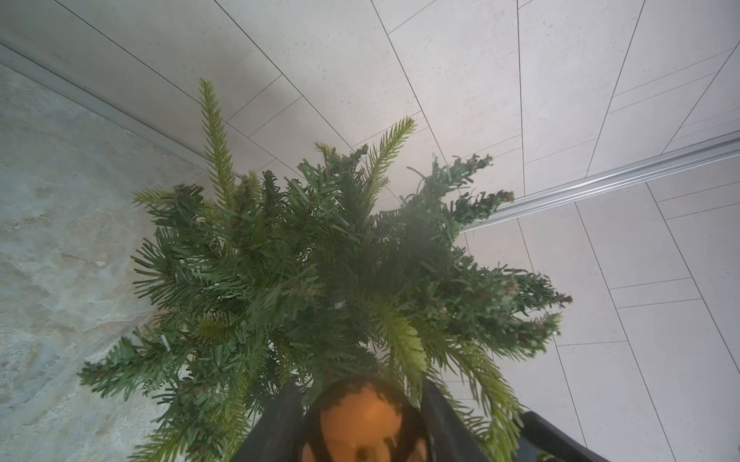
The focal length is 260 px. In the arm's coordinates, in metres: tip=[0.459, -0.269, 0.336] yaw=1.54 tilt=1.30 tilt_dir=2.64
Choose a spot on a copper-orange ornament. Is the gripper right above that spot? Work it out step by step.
Copper-orange ornament: pixel (360, 424)
Spot straight below the gripper: (197, 397)
Offset right in the image: about -0.027 m (as if seen from straight overhead; perspective puts the point's pixel right of the landing spot)
Offset up in the image: about -0.010 m
Image right, in the arm's axes = (cos(yaw), sin(yaw)) = (cos(1.54), sin(1.54)) = (0.031, 1.000)
Image up, in the arm's axes = (-sin(yaw), cos(yaw)) = (-1.000, 0.031)
Move = offset right * image right + offset up * image up = -0.027 * (0.031, 1.000) + (-0.010) * (-1.000, 0.031) = (0.009, -0.027) m
Target = tip + move = (0.459, -0.269) + (0.009, -0.027) = (0.468, -0.296) m
Distance to move = sqrt(0.009^2 + (-0.027)^2) = 0.028 m
Lined up (within 0.02 m)? 0.028 >= 0.02, so no
